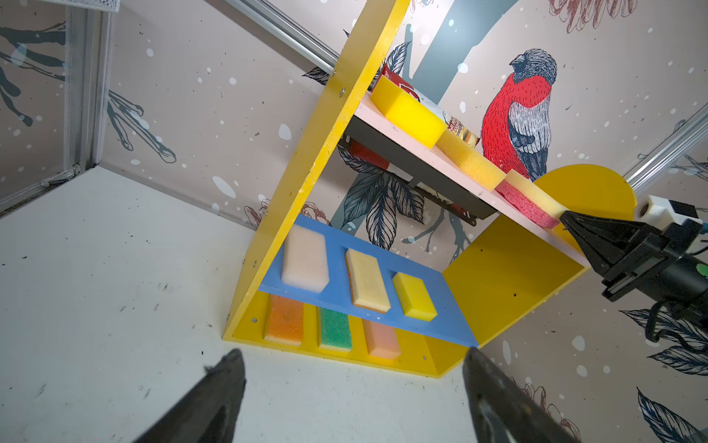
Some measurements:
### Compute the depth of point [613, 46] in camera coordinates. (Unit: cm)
53.8

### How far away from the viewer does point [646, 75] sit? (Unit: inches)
22.4

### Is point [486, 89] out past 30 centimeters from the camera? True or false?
true

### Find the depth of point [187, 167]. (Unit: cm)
59.1

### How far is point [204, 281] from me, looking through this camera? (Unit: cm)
47.0

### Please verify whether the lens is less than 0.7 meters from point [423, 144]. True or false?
true

